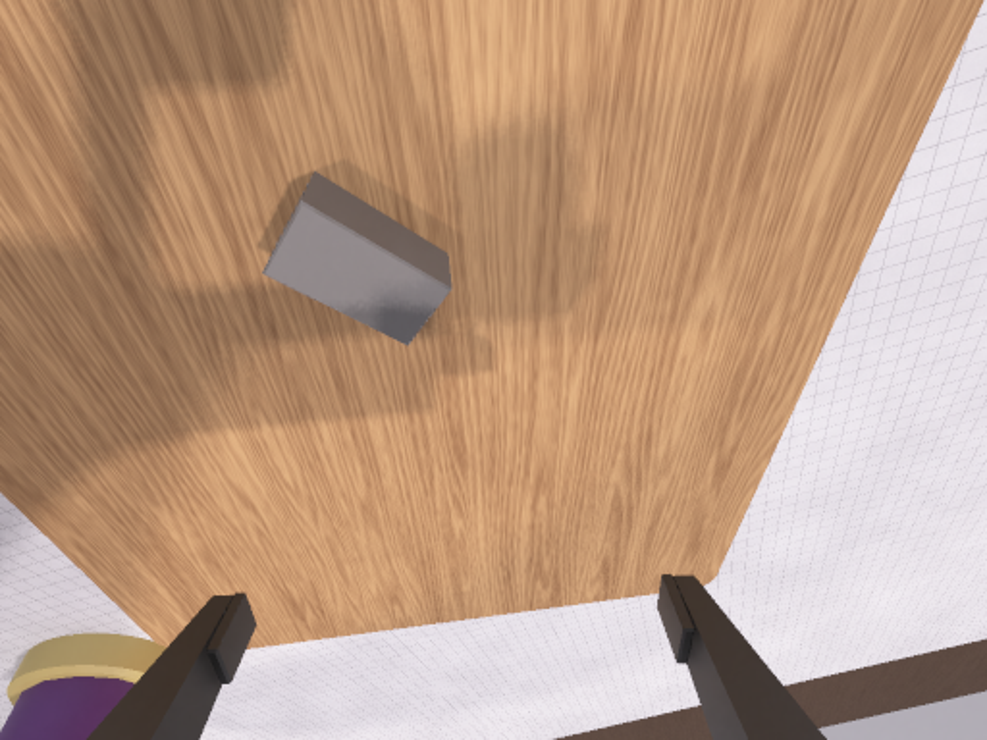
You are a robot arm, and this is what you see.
1. In the direction the gripper is pointing, how far off is the block @ (359, 263)?
6.7 cm
2. what in-plane offset gets the end effector aligned with the block @ (359, 263) in the wrist cam view
2.9 cm to the left, 5.9 cm up
3. need to line the fingers up with the surface at (41, 532), which way, left or right?
left
